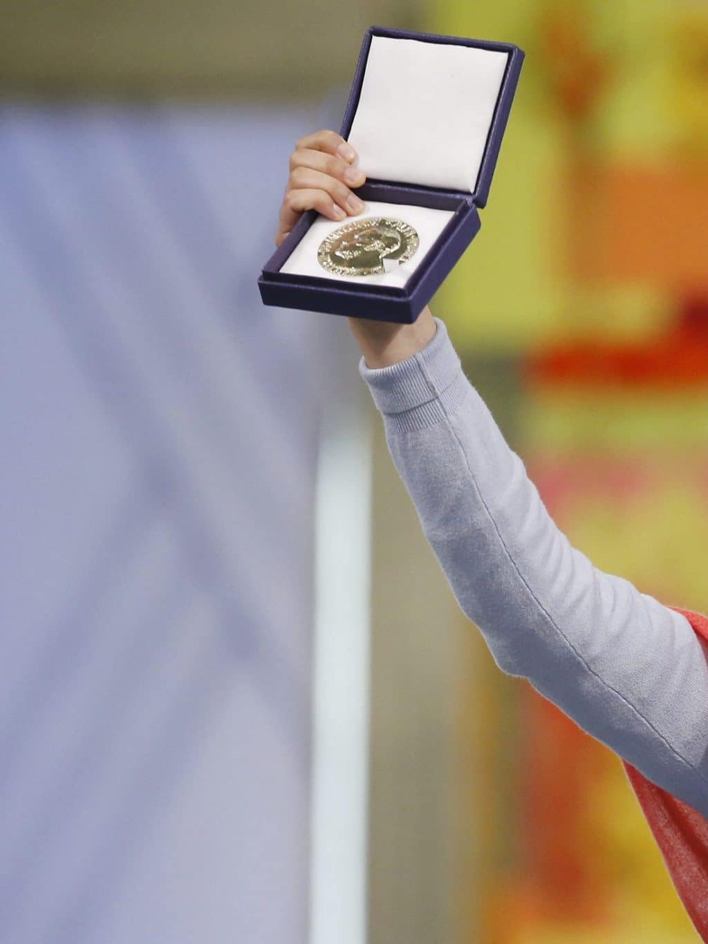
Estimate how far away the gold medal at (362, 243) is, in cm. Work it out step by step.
Opposite edges: (317, 251), (419, 243)
Physical size ≈ 6.7 cm
Size in the image = √((419 - 317)² + (251 - 243)²) = 102 px
Focal length ≈ 10390 px
Depth = focal length × physical size / size in the image = 10390 × 6.7 / 102 = 682.5 cm
